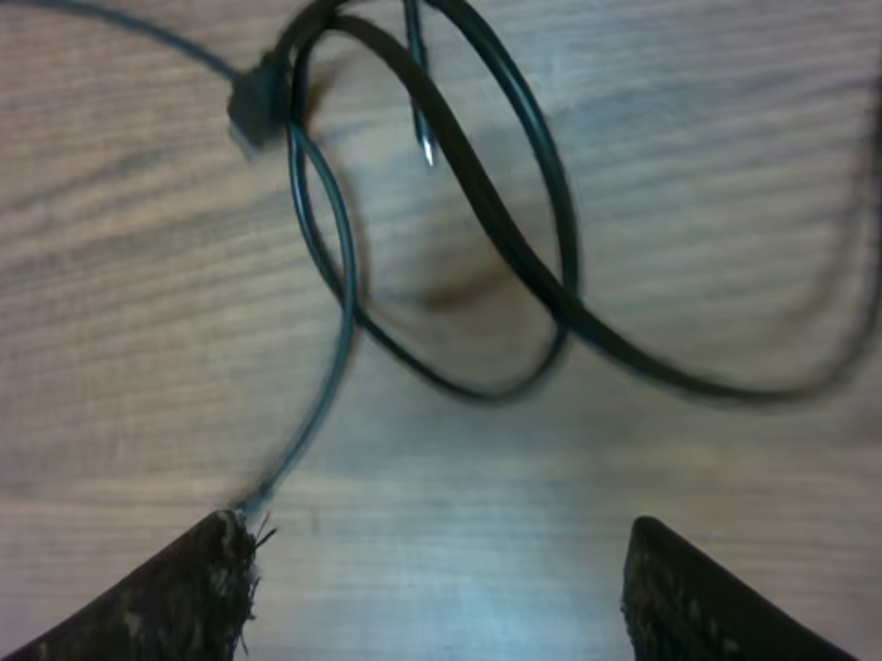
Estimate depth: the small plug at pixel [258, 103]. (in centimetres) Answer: 19.6 centimeters
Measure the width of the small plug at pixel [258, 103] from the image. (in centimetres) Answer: 2.4 centimeters
